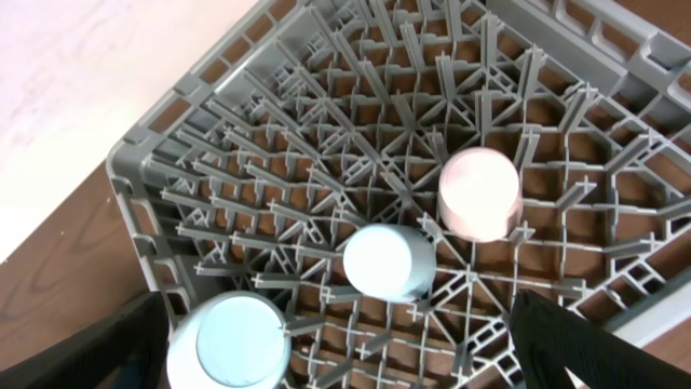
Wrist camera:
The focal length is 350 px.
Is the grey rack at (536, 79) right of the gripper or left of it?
right
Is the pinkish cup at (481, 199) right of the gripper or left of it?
right
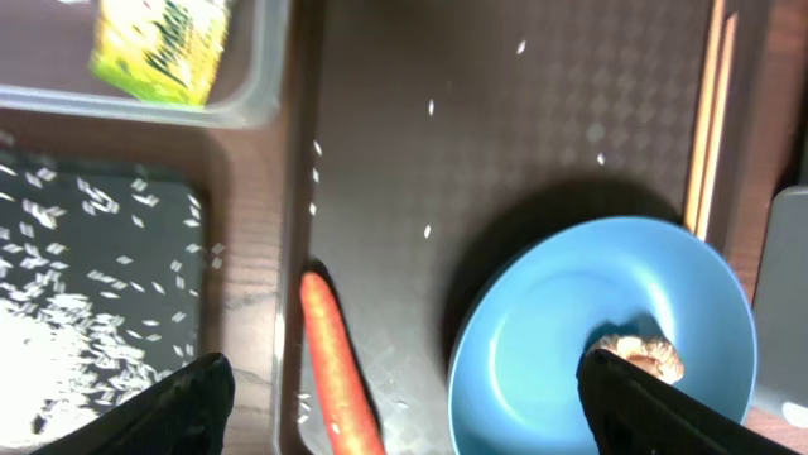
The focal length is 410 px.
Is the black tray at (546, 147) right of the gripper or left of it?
right
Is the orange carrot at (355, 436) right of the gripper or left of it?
left
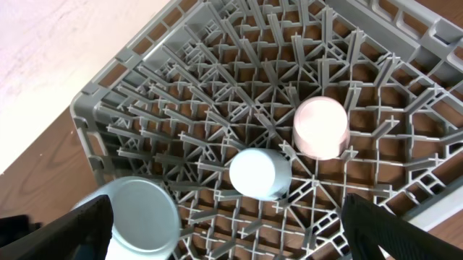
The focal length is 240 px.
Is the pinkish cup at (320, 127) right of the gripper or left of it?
right
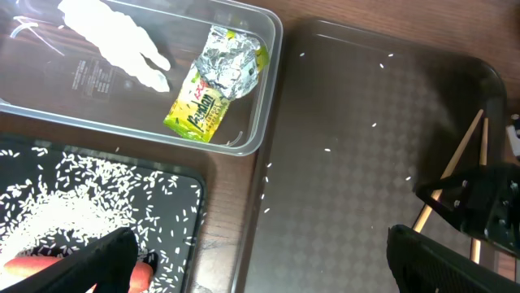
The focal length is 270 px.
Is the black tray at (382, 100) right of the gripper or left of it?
right
